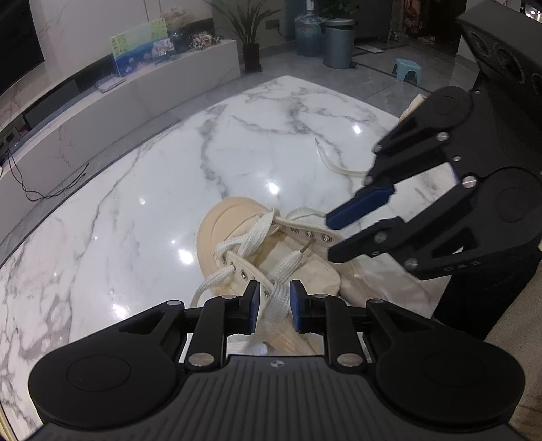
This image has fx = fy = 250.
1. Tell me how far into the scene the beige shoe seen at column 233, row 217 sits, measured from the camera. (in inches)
roughly 10.2 in
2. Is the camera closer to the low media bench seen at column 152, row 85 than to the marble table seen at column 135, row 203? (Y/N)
N
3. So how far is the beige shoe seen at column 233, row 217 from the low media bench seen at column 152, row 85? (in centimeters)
roughly 141.8 cm
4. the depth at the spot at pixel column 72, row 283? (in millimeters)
roughly 279 mm
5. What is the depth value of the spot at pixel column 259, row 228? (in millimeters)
roughly 221 mm
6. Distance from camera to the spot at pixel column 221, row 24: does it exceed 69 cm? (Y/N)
Y
